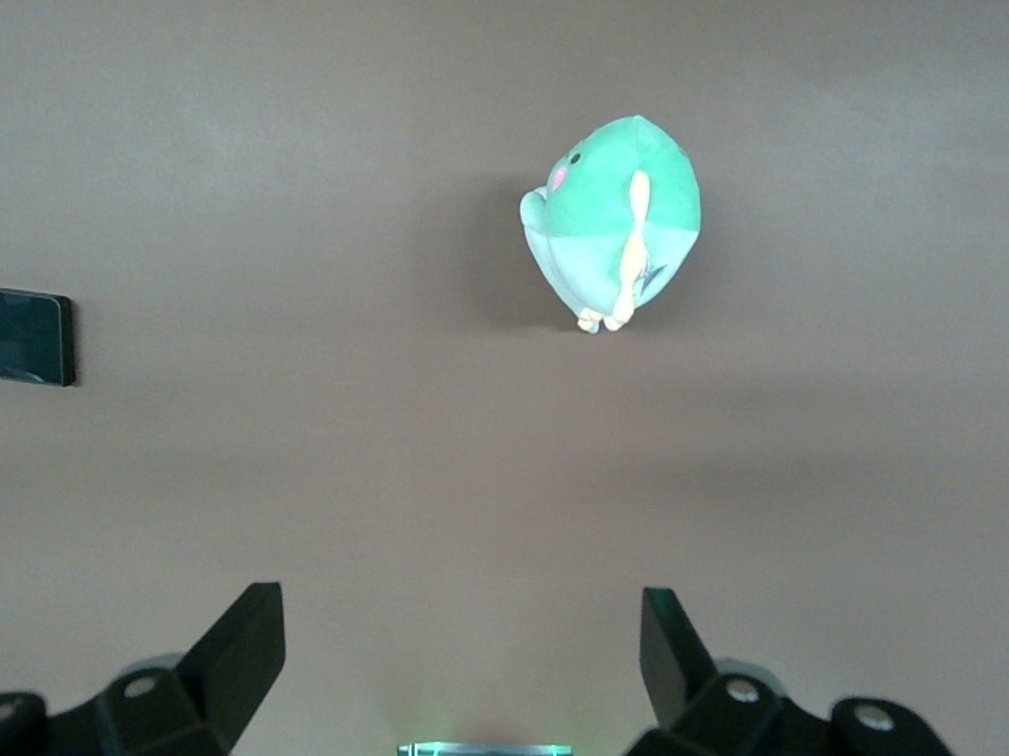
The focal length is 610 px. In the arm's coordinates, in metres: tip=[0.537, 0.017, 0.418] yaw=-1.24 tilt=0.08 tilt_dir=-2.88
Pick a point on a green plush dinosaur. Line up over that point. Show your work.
Green plush dinosaur: at (610, 224)
Going straight down, the gripper lands at: (494, 355)
Gap right in the picture ≈ 0.076 m
Gap up in the picture ≈ 0.110 m
Picture right, in the arm's axes = (cos(yaw), sin(yaw)) = (cos(-1.24), sin(-1.24)) = (0.325, -0.946)
Picture up, in the arm's axes = (-sin(yaw), cos(yaw)) = (0.946, 0.325)
Move = gap right × picture right + gap up × picture up = 0.076 × (0.325, -0.946) + 0.110 × (0.946, 0.325) = (0.129, -0.036) m
Target = tip + move = (0.537, 0.017) + (0.129, -0.036) = (0.666, -0.019) m
Distance to move = √(0.129² + (-0.036)²) = 0.134 m
Lined up already (within 0.02 m)? 0.134 ≥ 0.02, so no
